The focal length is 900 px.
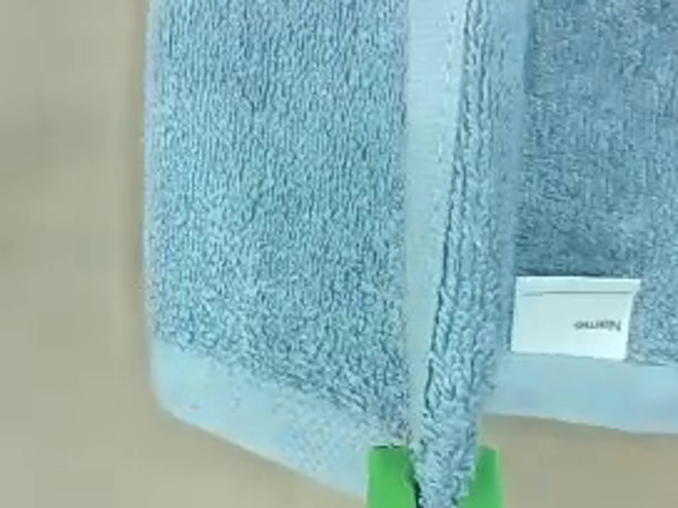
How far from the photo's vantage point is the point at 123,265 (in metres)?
0.266

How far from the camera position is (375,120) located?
0.690 feet

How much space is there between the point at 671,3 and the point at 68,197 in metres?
0.178

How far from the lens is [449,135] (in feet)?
0.459

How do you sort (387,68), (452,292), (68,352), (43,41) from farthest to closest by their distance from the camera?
(68,352) → (43,41) → (387,68) → (452,292)

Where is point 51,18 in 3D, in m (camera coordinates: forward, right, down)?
(0.251, -0.085, -0.069)

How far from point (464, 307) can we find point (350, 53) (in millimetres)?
93

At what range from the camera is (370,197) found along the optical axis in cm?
21.3

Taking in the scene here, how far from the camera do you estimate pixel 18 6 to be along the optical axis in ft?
0.828

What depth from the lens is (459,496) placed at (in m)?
0.131

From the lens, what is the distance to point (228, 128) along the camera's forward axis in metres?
0.228

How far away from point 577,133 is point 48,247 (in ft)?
0.524

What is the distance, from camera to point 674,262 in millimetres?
224

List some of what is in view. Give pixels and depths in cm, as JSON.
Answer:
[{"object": "towel", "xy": [494, 48], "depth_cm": 14.5}]

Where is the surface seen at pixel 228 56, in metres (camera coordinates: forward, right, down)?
(0.224, -0.028, -0.050)

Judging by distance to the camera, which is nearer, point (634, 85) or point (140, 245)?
point (634, 85)

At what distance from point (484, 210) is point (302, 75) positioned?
0.088 meters

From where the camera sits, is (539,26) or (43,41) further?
(43,41)
